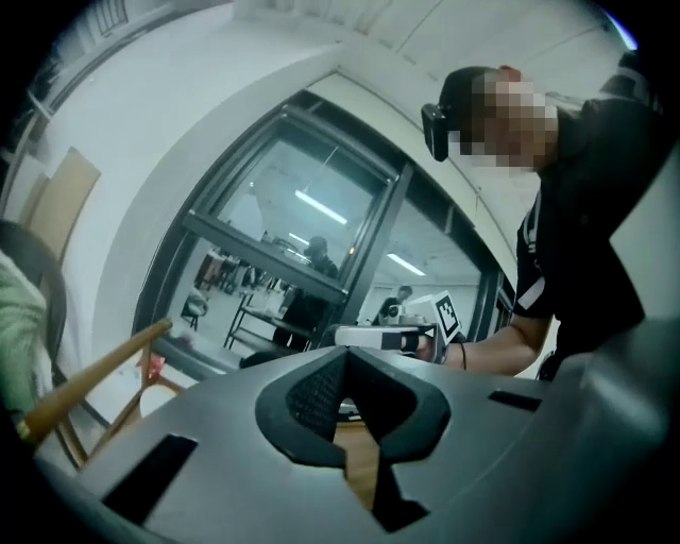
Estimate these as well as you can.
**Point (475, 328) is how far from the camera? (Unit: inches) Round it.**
It's about 56 inches away.

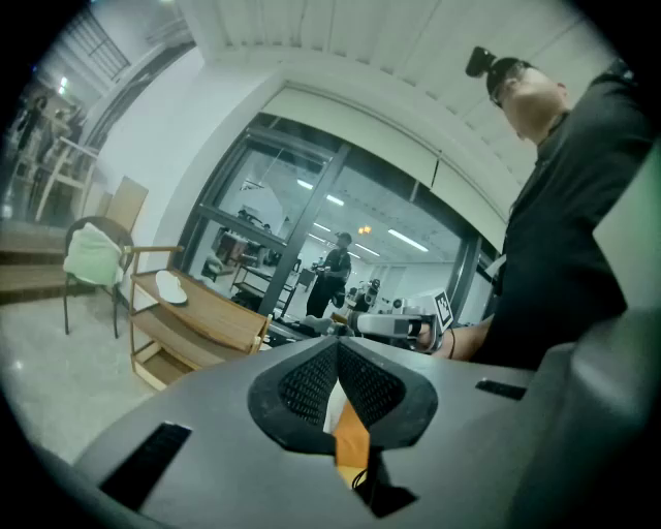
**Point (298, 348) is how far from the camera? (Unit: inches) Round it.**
It's about 3 inches away.

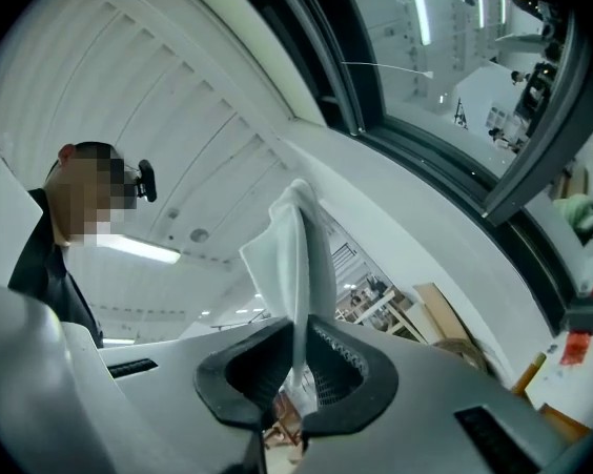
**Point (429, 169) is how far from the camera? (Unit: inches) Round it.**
It's about 21 inches away.

